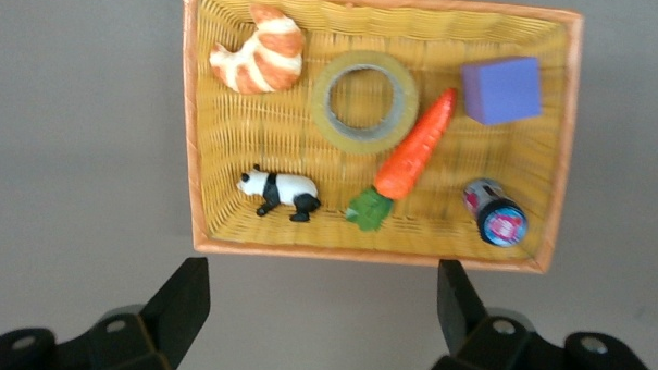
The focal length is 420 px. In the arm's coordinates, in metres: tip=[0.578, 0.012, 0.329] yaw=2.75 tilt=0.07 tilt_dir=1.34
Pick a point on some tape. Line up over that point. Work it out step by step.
Tape: at (371, 139)
Spot straight below the gripper: (336, 142)
Offset right in the image ≈ 0.037 m
Offset up in the image ≈ 0.001 m
Image right, in the arm's axes = (cos(yaw), sin(yaw)) = (cos(2.75), sin(2.75)) = (-0.924, 0.382)
Image up, in the arm's axes = (-sin(yaw), cos(yaw)) = (-0.382, -0.924)
Move = offset right · image right + offset up · image up = 0.037 · (-0.924, 0.382) + 0.001 · (-0.382, -0.924) = (-0.035, 0.013) m
Goal = tip + move = (0.578, 0.012) + (-0.035, 0.013) = (0.543, 0.025) m
Length of the move = √((-0.035)² + 0.013²) = 0.037 m
Lined up before moving (within 0.02 m)? 0.037 ≥ 0.02, so no
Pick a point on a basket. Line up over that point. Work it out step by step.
Basket: at (235, 131)
Spot straight below the gripper: (336, 142)
Offset right in the image ≈ -0.119 m
Offset up in the image ≈ 0.007 m
Image right, in the arm's axes = (cos(yaw), sin(yaw)) = (cos(2.75), sin(2.75)) = (-0.924, 0.382)
Image up, in the arm's axes = (-sin(yaw), cos(yaw)) = (-0.382, -0.924)
Move = offset right · image right + offset up · image up = -0.119 · (-0.924, 0.382) + 0.007 · (-0.382, -0.924) = (0.107, -0.052) m
Goal = tip + move = (0.578, 0.012) + (0.107, -0.052) = (0.685, -0.040) m
Length of the move = √(0.107² + (-0.052)²) = 0.119 m
Lined up before moving (within 0.02 m)? 0.119 ≥ 0.02, so no
